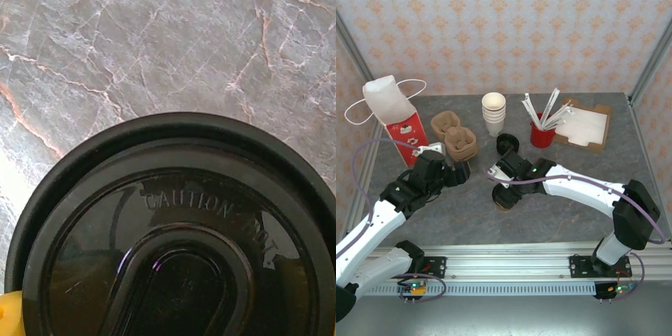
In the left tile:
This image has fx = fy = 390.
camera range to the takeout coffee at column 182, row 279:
8.3 centimetres.
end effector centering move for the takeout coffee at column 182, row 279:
Left: 0.1 centimetres; up: 1.5 centimetres.
